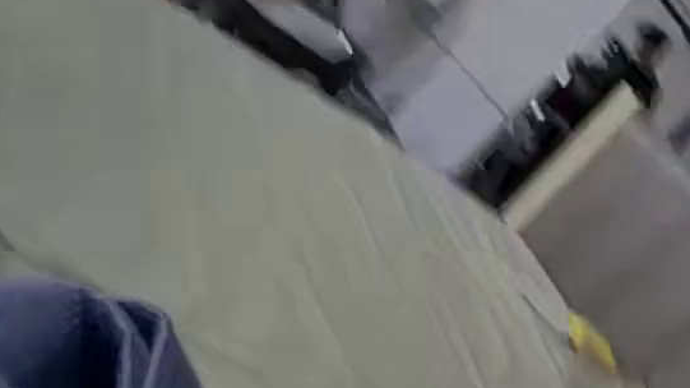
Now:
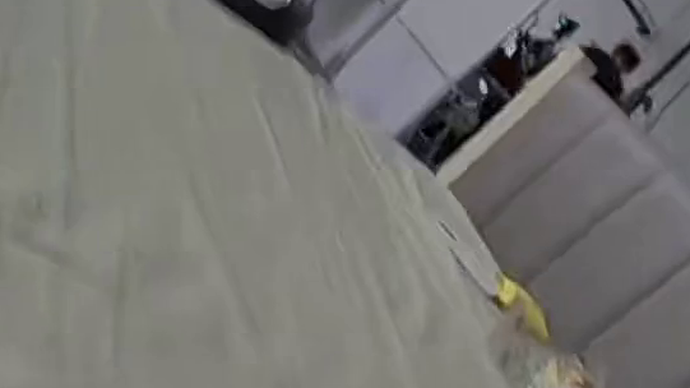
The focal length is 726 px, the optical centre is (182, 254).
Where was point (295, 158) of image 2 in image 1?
[381, 231]
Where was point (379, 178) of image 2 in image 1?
[455, 237]
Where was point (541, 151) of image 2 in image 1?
[602, 195]
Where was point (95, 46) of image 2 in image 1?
[206, 150]
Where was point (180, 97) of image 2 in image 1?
[280, 188]
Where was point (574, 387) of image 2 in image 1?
out of view
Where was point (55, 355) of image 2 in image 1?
out of view
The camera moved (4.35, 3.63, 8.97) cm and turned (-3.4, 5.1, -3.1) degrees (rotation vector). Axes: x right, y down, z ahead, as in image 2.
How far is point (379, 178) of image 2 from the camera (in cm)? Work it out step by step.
Same point in image 1: (455, 237)
Lens distortion: too large to triangulate
Depth by eye ≈ 103.4 cm
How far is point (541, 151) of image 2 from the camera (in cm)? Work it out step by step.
Same point in image 1: (602, 195)
Lens distortion: too large to triangulate
Depth by eye ≈ 119.9 cm
